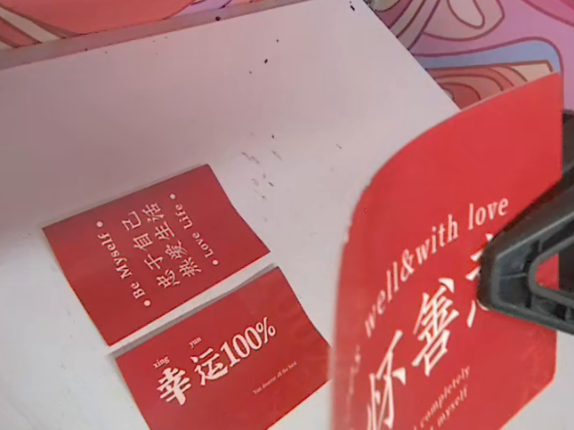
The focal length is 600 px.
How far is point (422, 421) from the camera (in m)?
0.147
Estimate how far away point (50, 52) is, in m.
0.537
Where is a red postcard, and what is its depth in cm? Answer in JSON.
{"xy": [146, 249], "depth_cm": 45.5}
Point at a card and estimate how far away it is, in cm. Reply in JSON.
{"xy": [442, 368], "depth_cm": 15.2}
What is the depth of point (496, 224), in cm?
15.8
